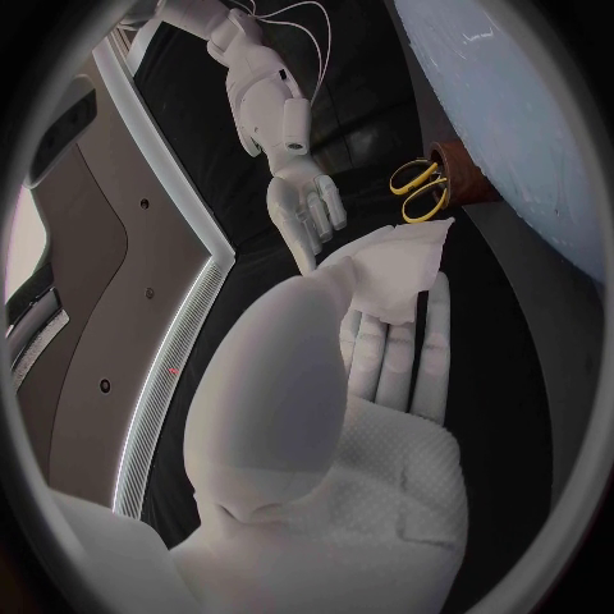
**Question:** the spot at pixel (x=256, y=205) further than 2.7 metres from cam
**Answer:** no

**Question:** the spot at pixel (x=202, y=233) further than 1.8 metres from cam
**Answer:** no

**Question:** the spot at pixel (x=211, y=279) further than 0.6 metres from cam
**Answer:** yes

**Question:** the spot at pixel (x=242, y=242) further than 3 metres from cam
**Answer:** no

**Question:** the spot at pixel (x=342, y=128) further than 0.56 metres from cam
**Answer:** yes

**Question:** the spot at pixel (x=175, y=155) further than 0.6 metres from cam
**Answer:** yes

